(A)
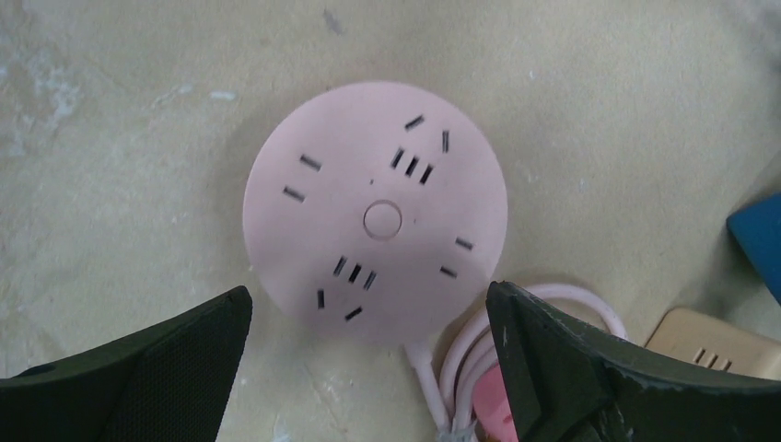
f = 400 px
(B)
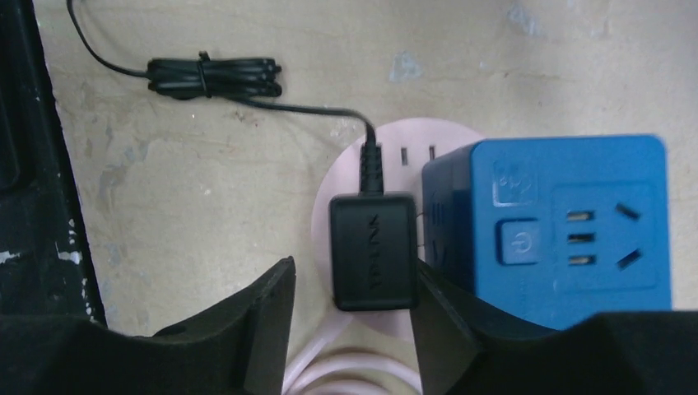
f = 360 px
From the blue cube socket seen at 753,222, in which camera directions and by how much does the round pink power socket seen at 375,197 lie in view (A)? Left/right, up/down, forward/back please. Left by 19.2 centimeters / up by 0.9 centimeters / back by 5.7 centimeters.
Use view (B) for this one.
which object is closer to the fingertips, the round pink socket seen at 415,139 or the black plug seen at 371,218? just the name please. The black plug.
